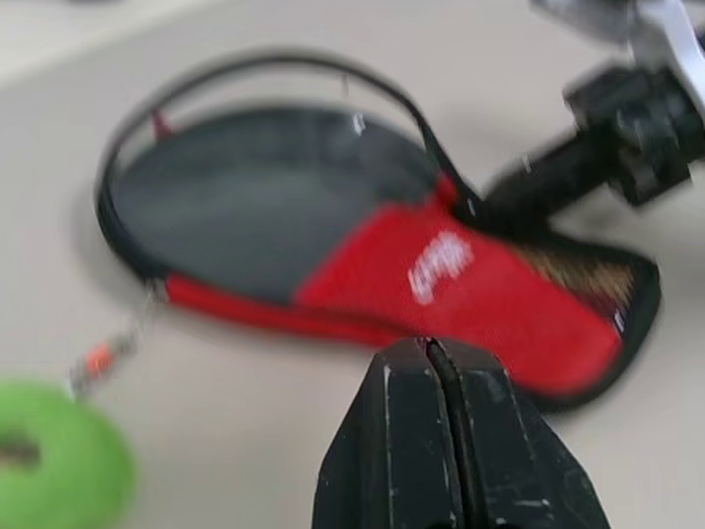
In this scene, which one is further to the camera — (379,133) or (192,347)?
(379,133)

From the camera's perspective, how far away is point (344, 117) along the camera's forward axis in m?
0.391

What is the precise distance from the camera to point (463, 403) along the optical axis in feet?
0.231

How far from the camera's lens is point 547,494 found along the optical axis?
0.198 feet

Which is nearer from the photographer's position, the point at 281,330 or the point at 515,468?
the point at 515,468

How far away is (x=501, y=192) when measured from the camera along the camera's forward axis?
30.9 cm

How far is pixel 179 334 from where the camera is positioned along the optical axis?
264mm

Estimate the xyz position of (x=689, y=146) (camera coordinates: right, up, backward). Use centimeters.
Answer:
(14.3, 5.0, -26.4)

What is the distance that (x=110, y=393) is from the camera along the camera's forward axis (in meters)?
0.237

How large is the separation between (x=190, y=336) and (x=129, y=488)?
0.250ft

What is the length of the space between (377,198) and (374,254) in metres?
0.061

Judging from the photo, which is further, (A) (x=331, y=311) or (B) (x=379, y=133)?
(B) (x=379, y=133)

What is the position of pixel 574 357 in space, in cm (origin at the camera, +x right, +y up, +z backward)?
(8.5, -3.6, -23.8)

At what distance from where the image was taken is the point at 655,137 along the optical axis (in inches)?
10.28

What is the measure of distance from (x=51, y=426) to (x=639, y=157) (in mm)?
250

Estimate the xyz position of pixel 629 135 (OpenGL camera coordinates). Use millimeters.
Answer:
(116, 54, -263)

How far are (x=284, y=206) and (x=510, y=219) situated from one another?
4.45 inches

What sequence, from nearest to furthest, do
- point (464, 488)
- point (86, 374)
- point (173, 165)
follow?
point (464, 488), point (86, 374), point (173, 165)

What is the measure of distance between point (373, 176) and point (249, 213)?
0.240ft

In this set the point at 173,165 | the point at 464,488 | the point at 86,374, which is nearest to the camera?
the point at 464,488

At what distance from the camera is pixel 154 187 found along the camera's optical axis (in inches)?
13.08

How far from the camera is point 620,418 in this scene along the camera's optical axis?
9.14 inches

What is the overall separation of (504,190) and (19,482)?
0.769ft
